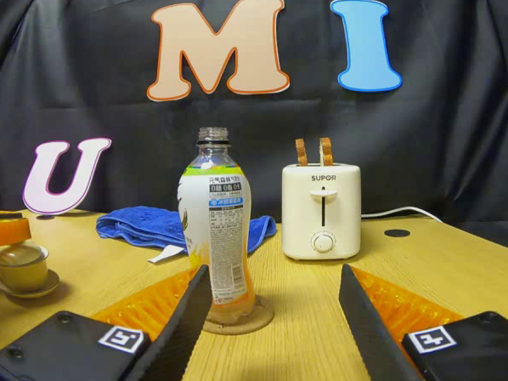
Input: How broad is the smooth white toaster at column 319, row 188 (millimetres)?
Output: 125 mm
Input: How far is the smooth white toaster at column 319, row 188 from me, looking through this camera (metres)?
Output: 0.409 m
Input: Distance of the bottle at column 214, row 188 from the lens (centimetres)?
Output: 21.2 cm
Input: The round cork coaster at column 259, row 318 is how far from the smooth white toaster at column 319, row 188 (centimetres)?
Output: 23.3 cm
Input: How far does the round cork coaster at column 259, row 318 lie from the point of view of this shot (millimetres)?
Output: 241 mm
